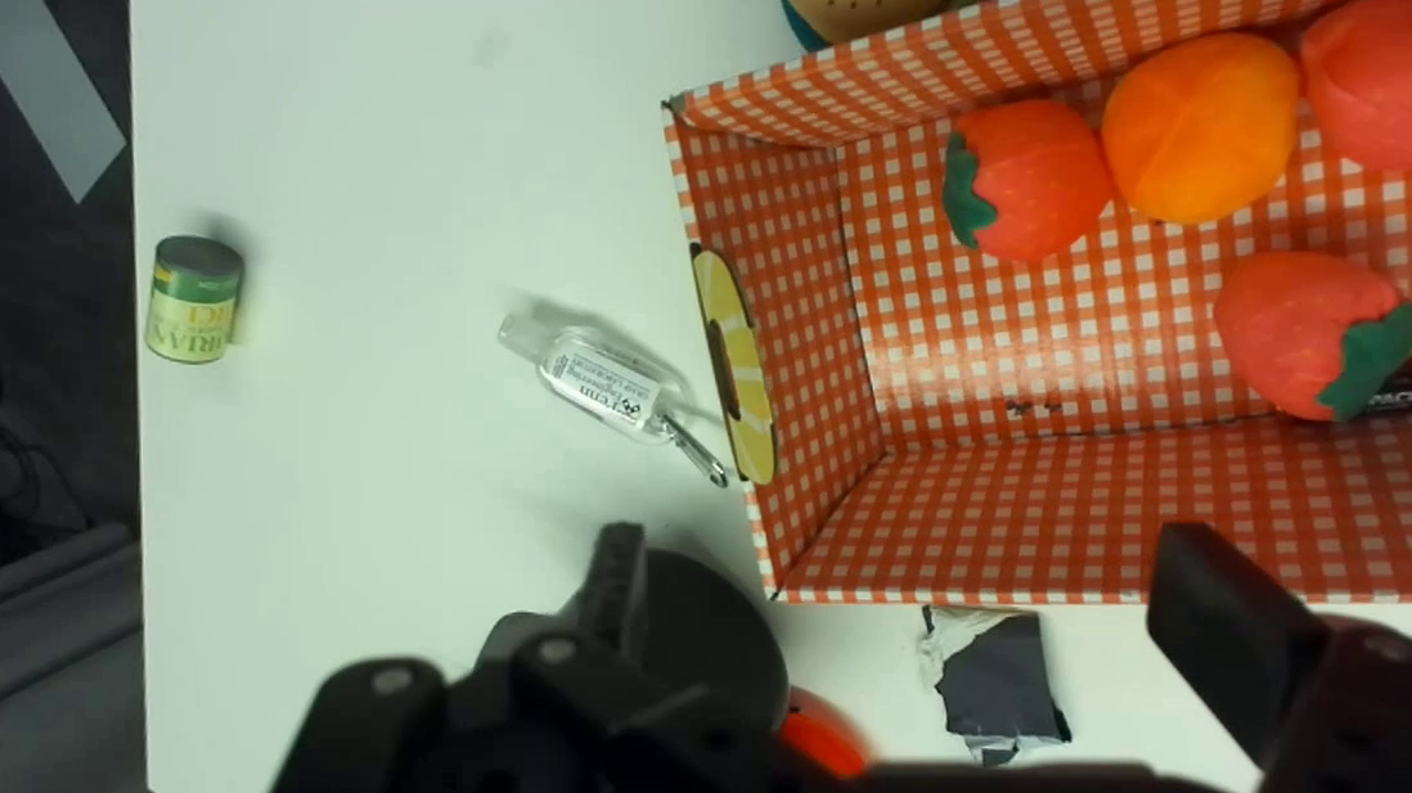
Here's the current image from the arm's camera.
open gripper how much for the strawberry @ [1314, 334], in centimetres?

Something like 6 centimetres.

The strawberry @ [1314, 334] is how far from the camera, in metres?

Its depth is about 0.29 metres.

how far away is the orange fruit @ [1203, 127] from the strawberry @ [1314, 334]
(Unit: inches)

Looks like 3 inches.

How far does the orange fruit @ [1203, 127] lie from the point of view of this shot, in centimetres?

29 centimetres, roughly.

